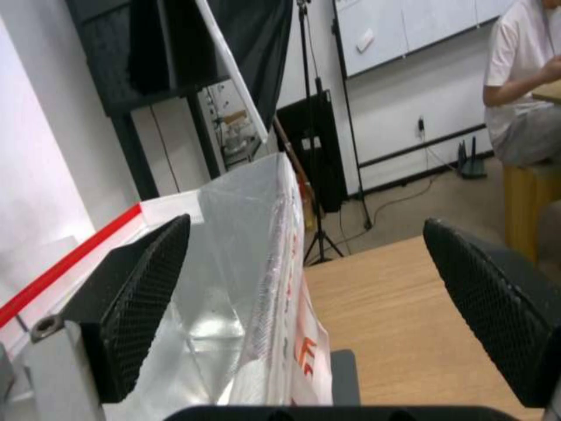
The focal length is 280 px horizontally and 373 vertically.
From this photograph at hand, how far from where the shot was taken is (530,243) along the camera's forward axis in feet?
4.85

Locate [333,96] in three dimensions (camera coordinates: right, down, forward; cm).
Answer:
(46.4, -76.5, 248.2)

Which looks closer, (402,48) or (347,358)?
(347,358)

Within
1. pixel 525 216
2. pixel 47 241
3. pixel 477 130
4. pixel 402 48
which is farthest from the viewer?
pixel 477 130

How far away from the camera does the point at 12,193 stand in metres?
0.71

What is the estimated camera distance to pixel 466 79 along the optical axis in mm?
2393

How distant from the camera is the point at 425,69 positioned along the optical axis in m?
2.40

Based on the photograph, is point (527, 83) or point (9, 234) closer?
point (9, 234)

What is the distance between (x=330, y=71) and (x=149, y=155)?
5.967 feet

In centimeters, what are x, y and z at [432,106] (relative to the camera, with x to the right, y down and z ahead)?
(133.8, -70.1, 248.1)

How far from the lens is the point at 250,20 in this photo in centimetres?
104.7

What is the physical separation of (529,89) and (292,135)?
5.549 ft

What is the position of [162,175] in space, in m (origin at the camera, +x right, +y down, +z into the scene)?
(-0.458, -0.106, 1.088)

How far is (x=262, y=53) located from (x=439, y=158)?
215.3 centimetres

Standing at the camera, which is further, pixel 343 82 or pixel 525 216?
pixel 343 82

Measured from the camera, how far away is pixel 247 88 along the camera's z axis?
1075mm

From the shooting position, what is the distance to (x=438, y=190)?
2408 mm

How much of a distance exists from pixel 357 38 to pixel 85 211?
199.2 cm

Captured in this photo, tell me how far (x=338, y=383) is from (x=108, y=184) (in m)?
0.74

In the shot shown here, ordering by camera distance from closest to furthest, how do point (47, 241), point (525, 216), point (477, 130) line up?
1. point (47, 241)
2. point (525, 216)
3. point (477, 130)

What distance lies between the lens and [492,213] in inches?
76.16

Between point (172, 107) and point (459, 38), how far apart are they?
7.672ft

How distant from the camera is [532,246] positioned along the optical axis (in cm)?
148.2
